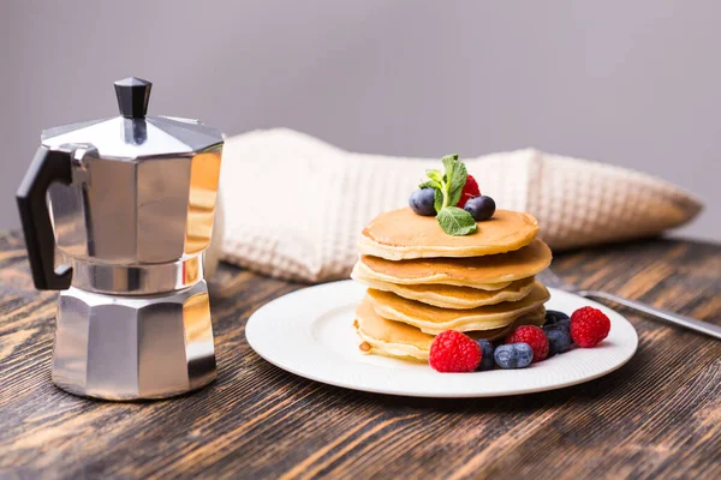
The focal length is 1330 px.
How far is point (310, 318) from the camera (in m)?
0.73
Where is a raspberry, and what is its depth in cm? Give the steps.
Position in the image: (454, 353)
Edge pixels: (430, 351), (482, 354)
Span in pixels = sqrt((482 - 430)**2 + (354 - 351)**2) = 52 px
Actual span ~ 2.5 cm
Distance from the camera = focal length * actual span / span in pixels = 1330 * 2.5 / 52 = 63.9 cm
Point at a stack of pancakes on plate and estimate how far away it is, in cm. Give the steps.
Position in the image: (447, 280)
Edge pixels: (363, 299), (548, 263)
Span in pixels = sqrt((548 - 363)**2 + (299 - 263)**2) = 188 px
Actual span ~ 9.7 cm
Distance from the camera = focal length * actual span / span in pixels = 1330 * 9.7 / 188 = 68.6 cm
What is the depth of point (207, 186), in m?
0.63
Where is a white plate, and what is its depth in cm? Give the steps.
Position in the image: (339, 359)
Edge pixels: (245, 334), (624, 363)
Span in pixels = sqrt((624 - 245)**2 + (363 - 334)**2) = 380 px
Actual span ~ 19.2 cm
Distance from the camera = focal length * actual span / span in pixels = 1330 * 19.2 / 380 = 67.2 cm
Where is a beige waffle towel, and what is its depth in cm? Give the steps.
Position in the image: (349, 190)
Edge pixels: (222, 201), (691, 197)
Span in pixels = sqrt((691 - 222)**2 + (201 - 197)**2) = 469 px
Actual span ~ 32.2 cm
Distance from the camera = focal length * actual span / span in pixels = 1330 * 32.2 / 469 = 91.3 cm
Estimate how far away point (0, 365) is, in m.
0.69
